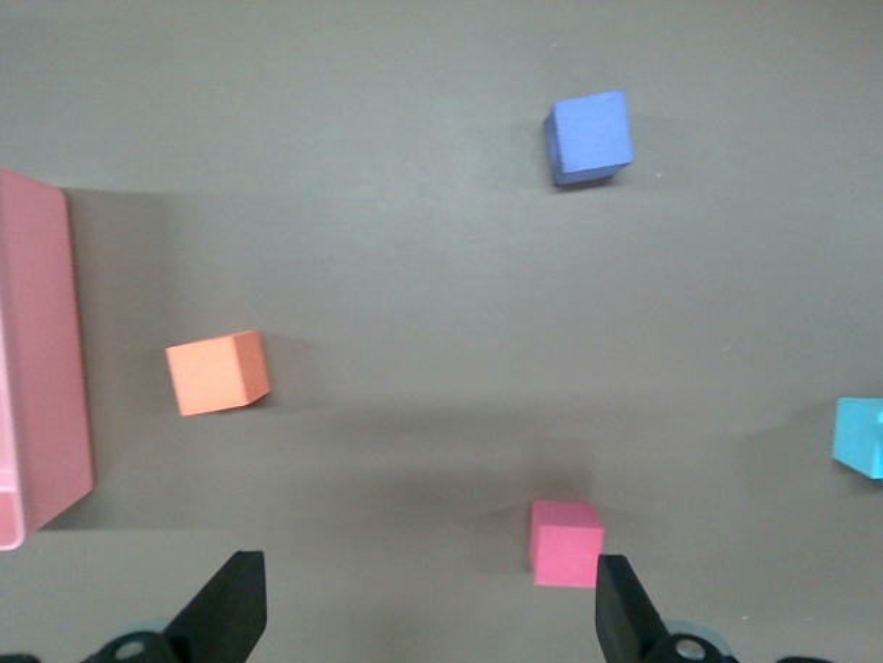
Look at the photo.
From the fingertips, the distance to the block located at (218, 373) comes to 0.390 m.
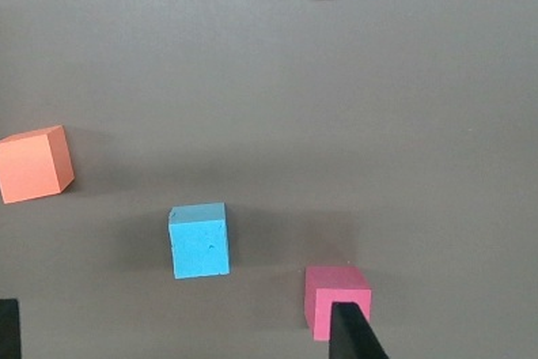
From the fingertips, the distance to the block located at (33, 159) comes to 0.401 m.
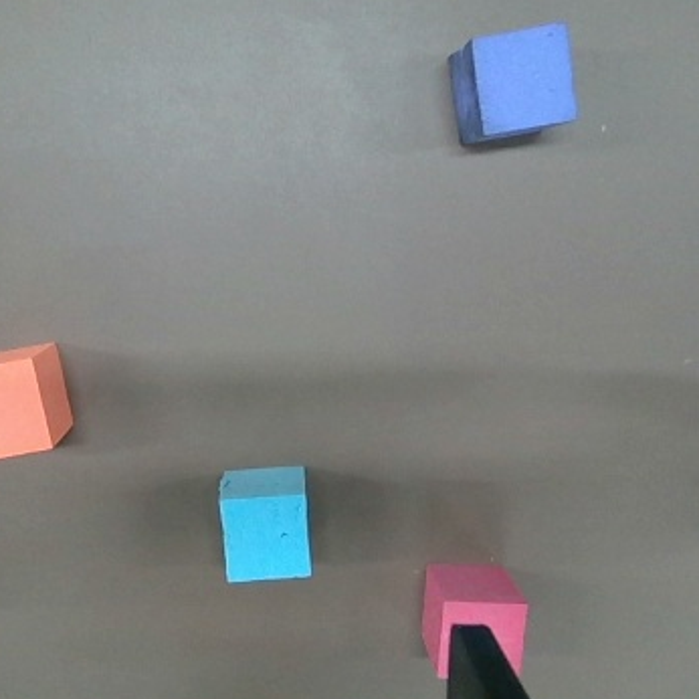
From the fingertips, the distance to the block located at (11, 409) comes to 0.377 m.
